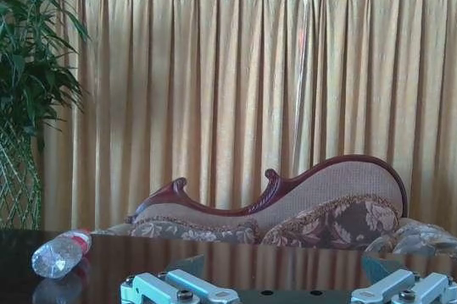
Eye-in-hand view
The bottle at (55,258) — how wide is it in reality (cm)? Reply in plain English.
The bottle at (55,258) has a width of 6.0 cm.
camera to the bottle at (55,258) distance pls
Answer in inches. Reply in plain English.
Seen from the camera, the bottle at (55,258) lies at a depth of 21.6 in.
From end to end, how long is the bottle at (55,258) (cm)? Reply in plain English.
In the real world, the longest dimension of the bottle at (55,258) is about 12.5 cm.
